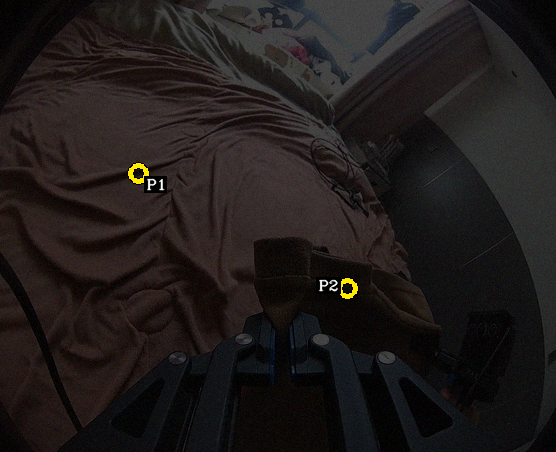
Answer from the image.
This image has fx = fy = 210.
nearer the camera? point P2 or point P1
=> point P2
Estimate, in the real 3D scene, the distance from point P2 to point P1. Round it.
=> 0.31 meters
